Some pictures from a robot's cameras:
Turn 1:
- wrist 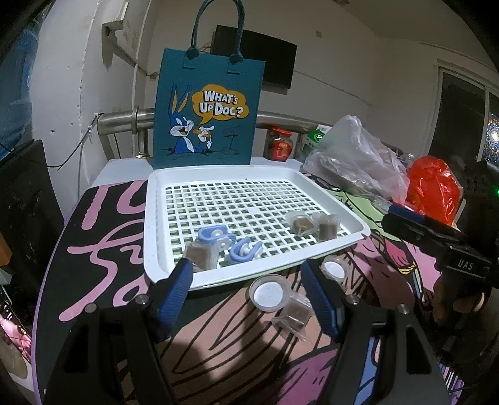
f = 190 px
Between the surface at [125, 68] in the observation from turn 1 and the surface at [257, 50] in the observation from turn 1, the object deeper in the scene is the surface at [257, 50] in the observation from turn 1.
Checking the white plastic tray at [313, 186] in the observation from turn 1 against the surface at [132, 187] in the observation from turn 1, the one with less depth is the surface at [132, 187] in the observation from turn 1.
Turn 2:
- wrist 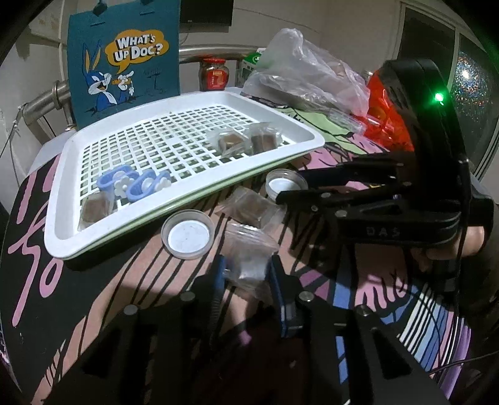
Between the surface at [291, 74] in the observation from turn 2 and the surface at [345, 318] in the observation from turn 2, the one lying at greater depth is the surface at [291, 74] in the observation from turn 2.
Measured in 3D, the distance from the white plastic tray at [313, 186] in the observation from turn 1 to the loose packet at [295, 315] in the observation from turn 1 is 28.4 centimetres.
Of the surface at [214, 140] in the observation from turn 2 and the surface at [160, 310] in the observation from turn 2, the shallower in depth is the surface at [160, 310] in the observation from turn 2.
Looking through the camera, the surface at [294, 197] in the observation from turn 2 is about 15.1 centimetres away.
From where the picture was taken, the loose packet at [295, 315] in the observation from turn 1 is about 15.2 centimetres away.
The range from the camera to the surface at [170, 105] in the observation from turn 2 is 28.6 centimetres.
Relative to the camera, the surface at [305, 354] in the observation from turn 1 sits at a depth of 13.3 centimetres.
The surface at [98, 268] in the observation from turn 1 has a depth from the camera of 16.6 centimetres.
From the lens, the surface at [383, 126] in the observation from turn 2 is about 31.9 centimetres away.
